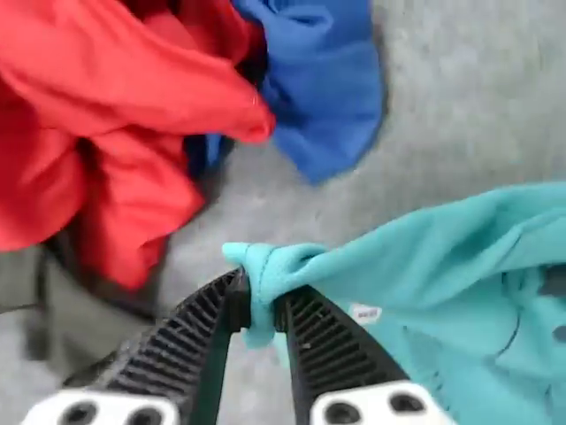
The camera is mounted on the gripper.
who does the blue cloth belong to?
can't tell from the photo
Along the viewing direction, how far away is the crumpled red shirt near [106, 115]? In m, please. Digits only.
0.199
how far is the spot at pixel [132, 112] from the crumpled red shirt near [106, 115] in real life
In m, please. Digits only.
0.022
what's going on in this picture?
a black ribbed gripper is pinching a piece of teal fabric, with crumpled red, blue and grey-green cloth lying nearby on a grey surface.
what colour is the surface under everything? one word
grey
